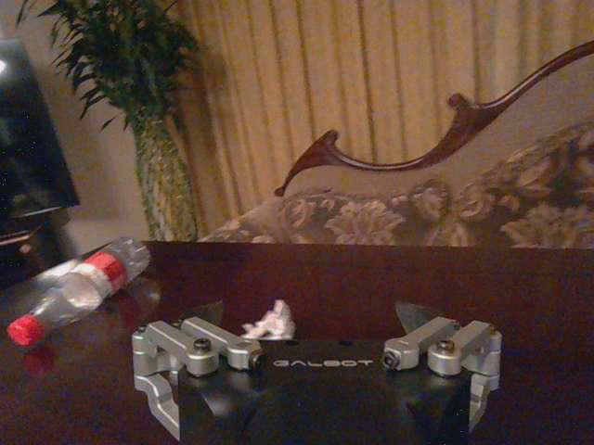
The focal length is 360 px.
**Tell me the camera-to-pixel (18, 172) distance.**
2.02 meters

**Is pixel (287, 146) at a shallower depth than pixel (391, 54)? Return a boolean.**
false

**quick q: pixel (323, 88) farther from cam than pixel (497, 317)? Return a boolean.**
true

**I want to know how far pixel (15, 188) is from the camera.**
2.02 meters

